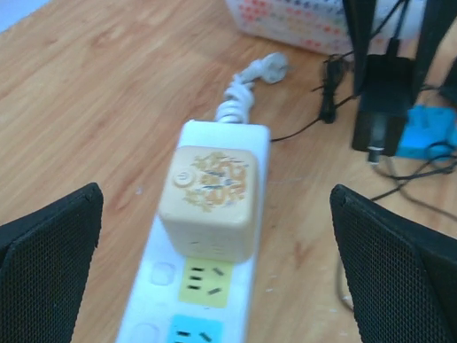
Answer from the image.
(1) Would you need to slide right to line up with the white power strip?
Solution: no
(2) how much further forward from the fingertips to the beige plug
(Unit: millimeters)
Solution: approximately 37 millimeters
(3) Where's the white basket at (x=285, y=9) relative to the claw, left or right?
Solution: right
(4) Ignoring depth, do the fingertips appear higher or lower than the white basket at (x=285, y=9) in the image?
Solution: lower
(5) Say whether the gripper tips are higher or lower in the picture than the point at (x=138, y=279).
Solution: higher
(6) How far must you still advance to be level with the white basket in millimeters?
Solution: approximately 284 millimeters
